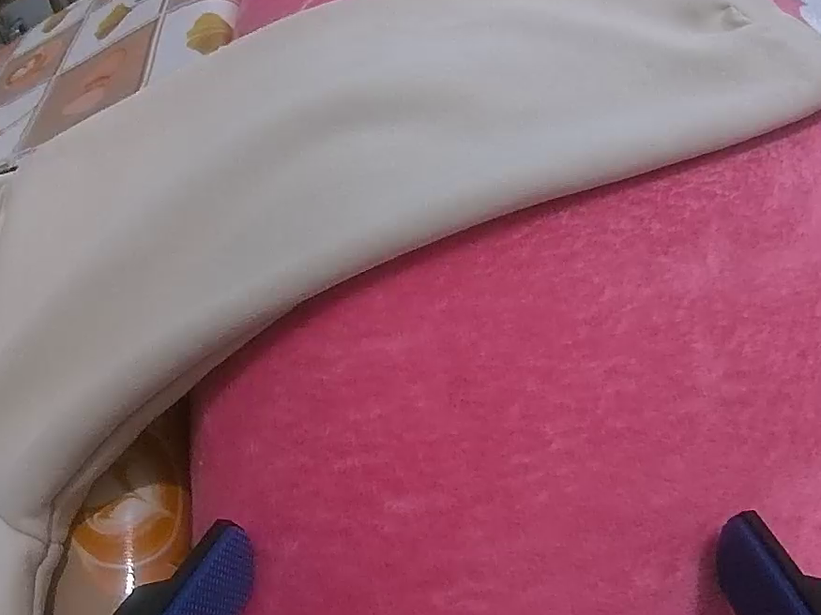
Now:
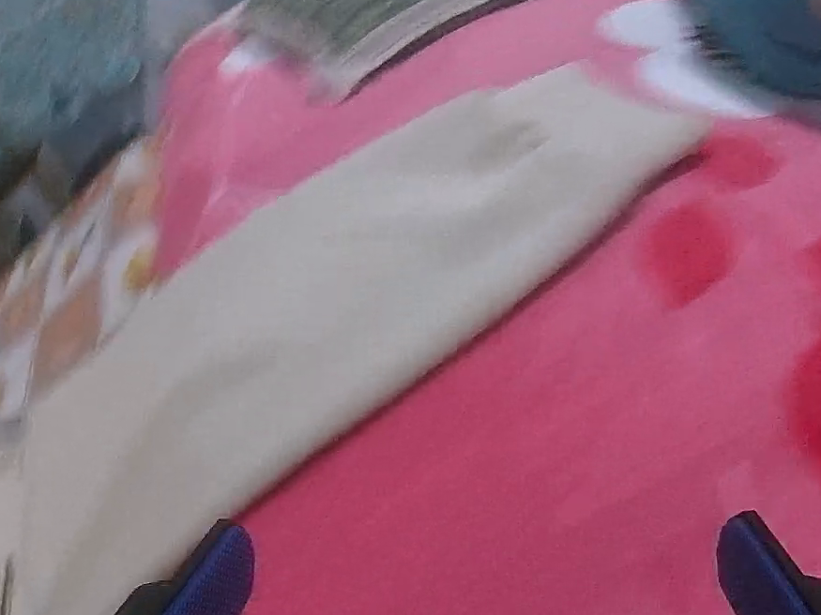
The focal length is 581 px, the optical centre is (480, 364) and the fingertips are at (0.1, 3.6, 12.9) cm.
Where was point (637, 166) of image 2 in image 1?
out of view
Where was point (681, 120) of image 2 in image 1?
out of view
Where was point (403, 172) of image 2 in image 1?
out of view
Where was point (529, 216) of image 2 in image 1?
[746, 75]
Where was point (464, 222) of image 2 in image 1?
[675, 58]
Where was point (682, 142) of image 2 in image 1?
out of view
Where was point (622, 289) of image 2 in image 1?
out of view
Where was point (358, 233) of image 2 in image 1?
[552, 30]
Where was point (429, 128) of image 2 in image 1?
out of view
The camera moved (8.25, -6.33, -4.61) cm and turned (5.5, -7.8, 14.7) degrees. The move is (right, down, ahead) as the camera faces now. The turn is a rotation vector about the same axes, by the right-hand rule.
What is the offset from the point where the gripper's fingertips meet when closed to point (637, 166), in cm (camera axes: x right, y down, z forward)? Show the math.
Same point in image 1: out of view, so can't triangulate
Depth by eye ≈ 24.2 cm
Right of the camera ≈ 7.0 cm
Down from the camera ≈ -8.8 cm
From the fingertips = (right, down, depth) - fingertips = (7.0, -8.8, 24.2) - (0.1, 3.6, 12.9) = (6.9, -12.4, 11.3) cm
Between the fingers? no
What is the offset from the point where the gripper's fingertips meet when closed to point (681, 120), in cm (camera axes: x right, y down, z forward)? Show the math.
Same point in image 1: out of view, so can't triangulate
Depth by eye ≈ 25.7 cm
Right of the camera ≈ 9.9 cm
Down from the camera ≈ -12.1 cm
From the fingertips = (right, down, depth) - fingertips = (9.9, -12.1, 25.7) - (0.1, 3.6, 12.9) = (9.8, -15.7, 12.8) cm
Between the fingers? no
